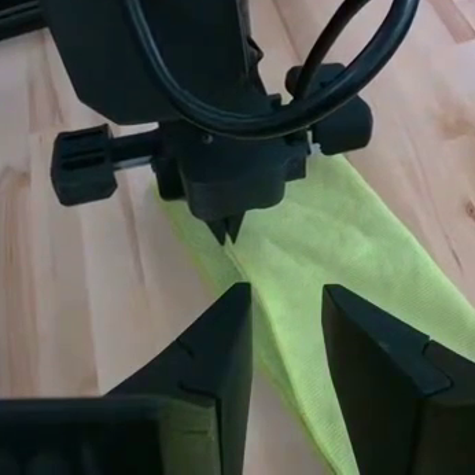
- To hide the part of the green towel @ (330, 239), which half of the photo should you cover, the right or left?
- right
- Pulling the green towel @ (330, 239) to centre it in the picture: is the trailing edge its right or left side?
- right
